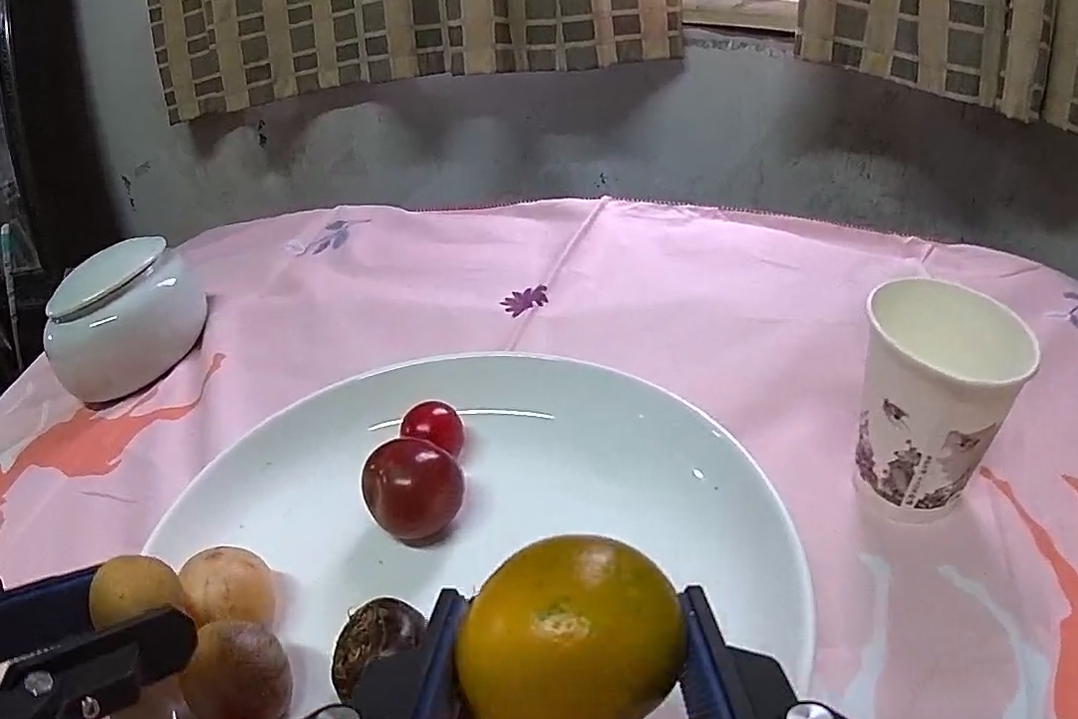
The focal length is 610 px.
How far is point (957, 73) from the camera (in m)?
0.496
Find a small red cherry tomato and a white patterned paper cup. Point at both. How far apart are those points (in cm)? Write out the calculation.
Small red cherry tomato: at (431, 422), depth ~ 25.8 cm
White patterned paper cup: at (945, 381), depth ~ 17.8 cm
Difference in the image plane ~ 18.6 cm
Depth difference = 25.8 - 17.8 = 8.0 cm
Total distance = sqrt(difference in the image plane**2 + depth difference**2) = sqrt(18.6**2 + 8.0**2) = 20.2 cm
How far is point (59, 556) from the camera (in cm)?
24.4
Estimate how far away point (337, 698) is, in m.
0.193
